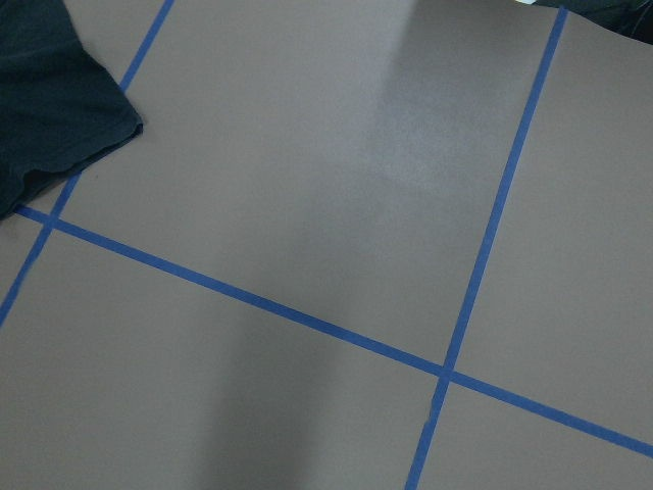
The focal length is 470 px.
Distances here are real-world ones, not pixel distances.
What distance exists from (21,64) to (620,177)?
0.62 metres

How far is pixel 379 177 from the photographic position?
0.47 metres

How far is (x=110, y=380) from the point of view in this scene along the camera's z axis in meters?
0.42

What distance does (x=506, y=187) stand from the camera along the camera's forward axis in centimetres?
46.4

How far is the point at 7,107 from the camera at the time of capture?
0.48m

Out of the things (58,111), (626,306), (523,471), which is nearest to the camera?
(523,471)

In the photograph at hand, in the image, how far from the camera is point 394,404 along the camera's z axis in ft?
1.38

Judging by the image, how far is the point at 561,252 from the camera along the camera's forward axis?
450 mm

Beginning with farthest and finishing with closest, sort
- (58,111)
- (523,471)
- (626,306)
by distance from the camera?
(58,111) → (626,306) → (523,471)

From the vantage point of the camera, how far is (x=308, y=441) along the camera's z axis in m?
0.41

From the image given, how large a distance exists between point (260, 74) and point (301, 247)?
0.19 meters

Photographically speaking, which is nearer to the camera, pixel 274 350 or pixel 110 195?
pixel 274 350

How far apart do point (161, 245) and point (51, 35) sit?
26.8 centimetres

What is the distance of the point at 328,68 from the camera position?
494 mm

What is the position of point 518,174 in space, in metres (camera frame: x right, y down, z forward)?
(0.189, -0.069, 0.467)

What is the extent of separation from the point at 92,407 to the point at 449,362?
0.32 meters

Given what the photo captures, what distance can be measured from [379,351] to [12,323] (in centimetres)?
33.9

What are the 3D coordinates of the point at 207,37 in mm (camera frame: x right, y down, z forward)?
(-128, -220, 503)

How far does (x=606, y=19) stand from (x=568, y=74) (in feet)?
0.28

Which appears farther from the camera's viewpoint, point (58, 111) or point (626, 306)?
point (58, 111)

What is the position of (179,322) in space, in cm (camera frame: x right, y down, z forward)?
(-13.7, 7.3, 43.6)

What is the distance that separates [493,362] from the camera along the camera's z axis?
42.8cm
